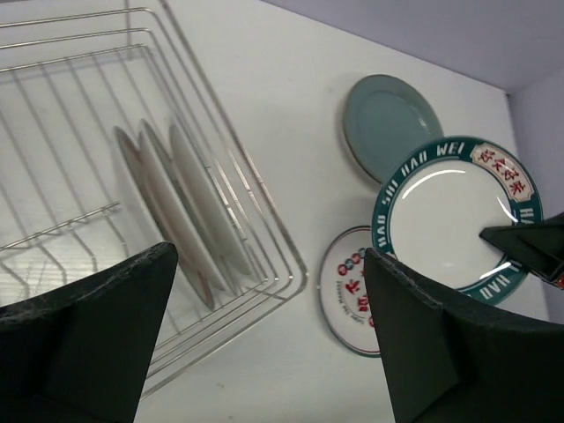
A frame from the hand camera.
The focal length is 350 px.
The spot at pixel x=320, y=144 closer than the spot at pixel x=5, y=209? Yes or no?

no

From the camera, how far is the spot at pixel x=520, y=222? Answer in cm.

39.4

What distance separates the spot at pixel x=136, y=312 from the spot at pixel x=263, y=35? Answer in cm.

57.9

